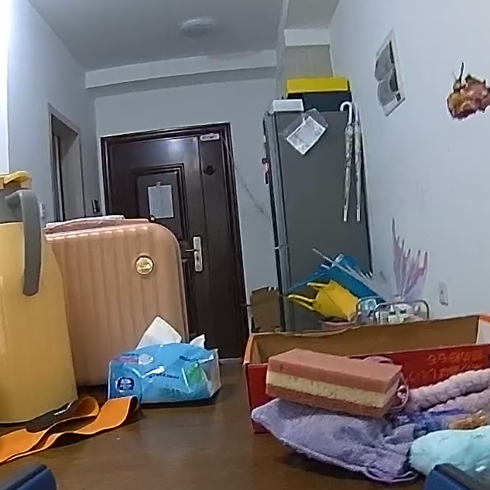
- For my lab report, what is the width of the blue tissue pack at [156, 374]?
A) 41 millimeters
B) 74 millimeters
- B
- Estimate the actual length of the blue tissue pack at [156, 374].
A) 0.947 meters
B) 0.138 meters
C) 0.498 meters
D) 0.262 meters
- B
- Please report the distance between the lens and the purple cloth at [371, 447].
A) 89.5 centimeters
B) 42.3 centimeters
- B
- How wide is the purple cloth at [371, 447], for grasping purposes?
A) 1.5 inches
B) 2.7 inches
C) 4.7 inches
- A
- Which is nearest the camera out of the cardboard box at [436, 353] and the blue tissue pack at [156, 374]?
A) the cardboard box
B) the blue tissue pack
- A
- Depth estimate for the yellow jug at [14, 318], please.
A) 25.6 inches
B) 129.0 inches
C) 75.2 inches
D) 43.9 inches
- A
